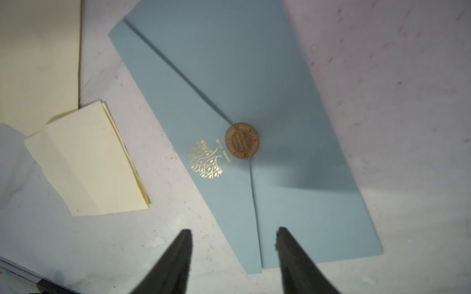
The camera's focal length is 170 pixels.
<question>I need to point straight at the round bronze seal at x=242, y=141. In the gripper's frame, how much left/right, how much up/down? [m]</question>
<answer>In the gripper's frame, pointing the fingers straight at the round bronze seal at x=242, y=141 calls for a shift of 0.01 meters to the right and 0.03 meters up.</answer>
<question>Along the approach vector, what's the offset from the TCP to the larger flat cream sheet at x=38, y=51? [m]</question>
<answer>It's 0.11 meters.</answer>
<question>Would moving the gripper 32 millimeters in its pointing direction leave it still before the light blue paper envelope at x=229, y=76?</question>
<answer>yes</answer>
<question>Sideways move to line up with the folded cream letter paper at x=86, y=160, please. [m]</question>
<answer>Looks like 0.16 meters to the left.</answer>
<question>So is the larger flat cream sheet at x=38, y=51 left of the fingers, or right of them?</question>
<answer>Confirmed: left.</answer>
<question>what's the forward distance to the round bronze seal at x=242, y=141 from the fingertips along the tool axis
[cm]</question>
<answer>5 centimeters ahead.</answer>
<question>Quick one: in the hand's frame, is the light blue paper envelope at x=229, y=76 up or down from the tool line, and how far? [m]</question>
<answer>Move 0.08 meters up.</answer>
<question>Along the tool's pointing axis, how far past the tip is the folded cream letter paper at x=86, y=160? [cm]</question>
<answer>It's 9 centimeters.</answer>
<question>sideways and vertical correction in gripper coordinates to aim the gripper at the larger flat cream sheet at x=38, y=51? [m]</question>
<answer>Move 0.18 meters to the left and 0.09 meters up.</answer>
